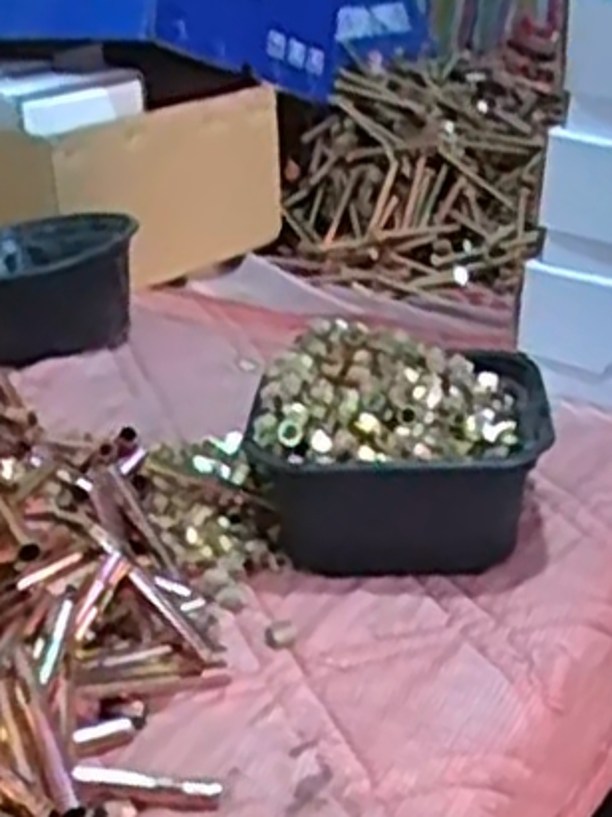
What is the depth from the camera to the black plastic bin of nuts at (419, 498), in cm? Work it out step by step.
Opposite edges: (246, 446), (551, 446)
Real size parallel to the image plane: about 17.6 cm
Size in the image = 551 - 246 = 305 px
Focal length: about 1320 px
Distance = focal length * real size / size in the image = 1320 * 17.6 / 305 = 76.2 cm
